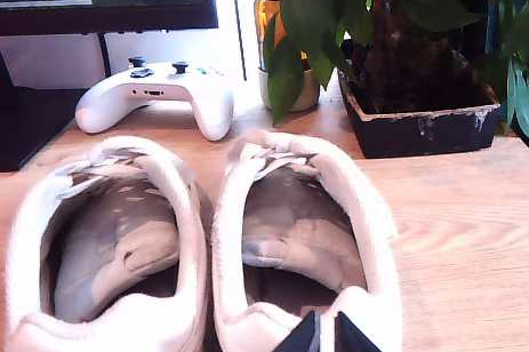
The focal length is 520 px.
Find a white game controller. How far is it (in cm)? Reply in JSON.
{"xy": [131, 89], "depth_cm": 50.2}
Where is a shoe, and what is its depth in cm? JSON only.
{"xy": [106, 254], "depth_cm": 25.6}
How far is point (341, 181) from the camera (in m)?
0.251
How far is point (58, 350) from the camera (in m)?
0.175
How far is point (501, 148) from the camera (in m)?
0.454
